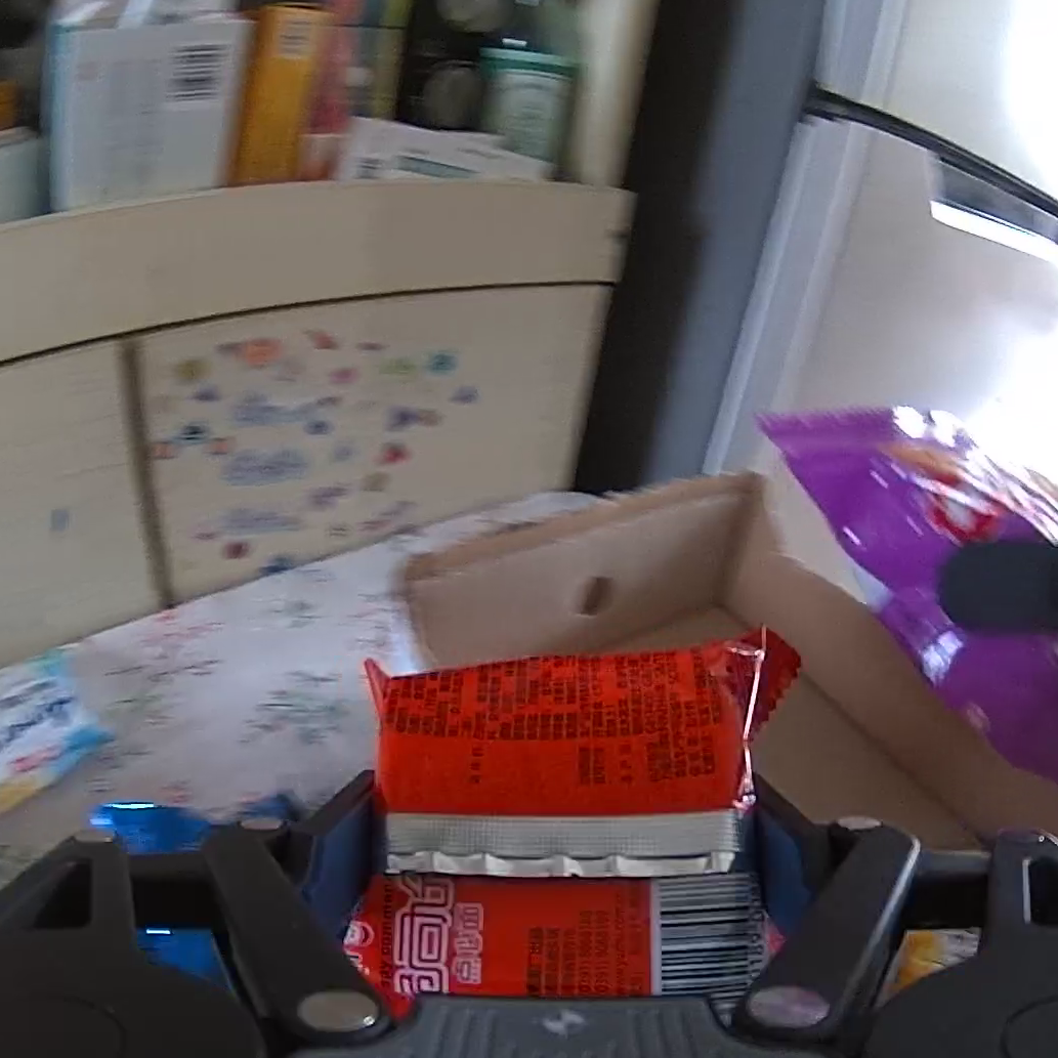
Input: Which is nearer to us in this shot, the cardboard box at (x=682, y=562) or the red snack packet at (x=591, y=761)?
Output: The red snack packet
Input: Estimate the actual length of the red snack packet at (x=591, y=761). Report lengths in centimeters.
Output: About 6.5 cm
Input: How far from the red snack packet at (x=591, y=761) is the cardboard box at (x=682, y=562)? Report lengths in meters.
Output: About 0.250 m
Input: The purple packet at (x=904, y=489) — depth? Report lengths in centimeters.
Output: About 14.4 cm
